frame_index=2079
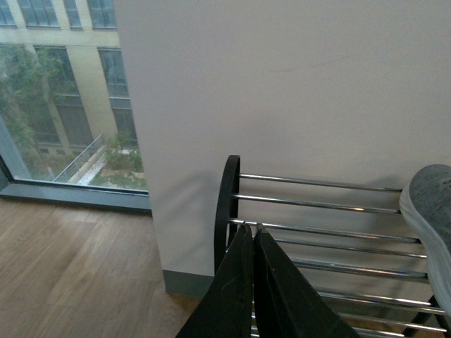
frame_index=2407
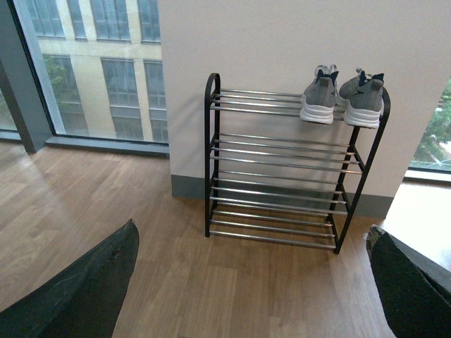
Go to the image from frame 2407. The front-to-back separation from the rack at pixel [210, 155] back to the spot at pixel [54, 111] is 50.8 centimetres.
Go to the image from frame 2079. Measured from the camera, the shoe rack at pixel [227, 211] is 35.3 centimetres away.
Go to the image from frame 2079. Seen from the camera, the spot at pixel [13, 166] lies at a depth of 123.1 centimetres.
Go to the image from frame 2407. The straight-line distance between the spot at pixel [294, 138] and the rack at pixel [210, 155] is 28.0 centimetres.
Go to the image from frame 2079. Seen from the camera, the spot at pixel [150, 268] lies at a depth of 97.2 centimetres.
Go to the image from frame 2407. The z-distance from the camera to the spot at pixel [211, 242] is 93.7 centimetres.
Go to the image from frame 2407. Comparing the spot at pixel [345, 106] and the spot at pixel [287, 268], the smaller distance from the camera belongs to the spot at pixel [345, 106].
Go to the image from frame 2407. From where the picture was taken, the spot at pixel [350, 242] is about 94.1 centimetres away.
